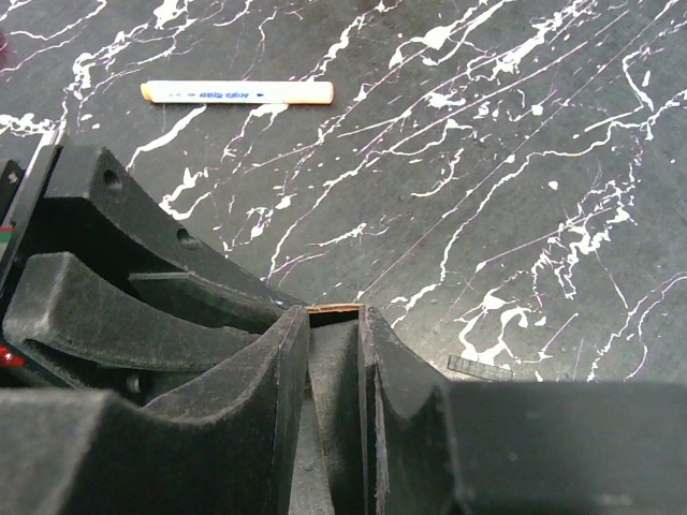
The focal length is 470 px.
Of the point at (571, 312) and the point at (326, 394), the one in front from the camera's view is the point at (326, 394).
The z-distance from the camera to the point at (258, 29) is 314 millimeters.
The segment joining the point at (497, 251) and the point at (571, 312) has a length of 46 millimeters.
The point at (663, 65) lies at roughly 262 millimeters from the camera.
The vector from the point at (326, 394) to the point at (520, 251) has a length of 142 millimeters.
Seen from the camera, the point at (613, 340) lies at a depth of 214 millimeters.
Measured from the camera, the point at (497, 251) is 237 millimeters away.
